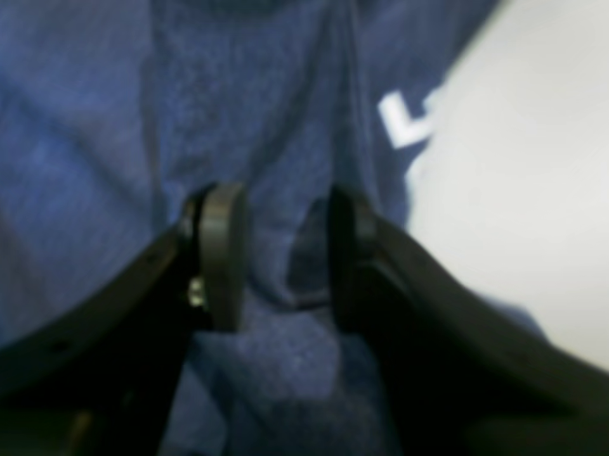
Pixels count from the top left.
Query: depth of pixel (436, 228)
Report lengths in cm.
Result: 13.2 centimeters
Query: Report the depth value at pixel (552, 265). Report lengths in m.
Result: 0.125 meters
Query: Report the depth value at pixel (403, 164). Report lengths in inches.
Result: 5.0 inches
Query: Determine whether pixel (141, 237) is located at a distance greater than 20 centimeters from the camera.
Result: Nope
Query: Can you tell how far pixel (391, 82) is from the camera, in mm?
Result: 132 millimeters
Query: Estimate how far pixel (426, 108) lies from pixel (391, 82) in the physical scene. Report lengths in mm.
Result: 16 millimeters
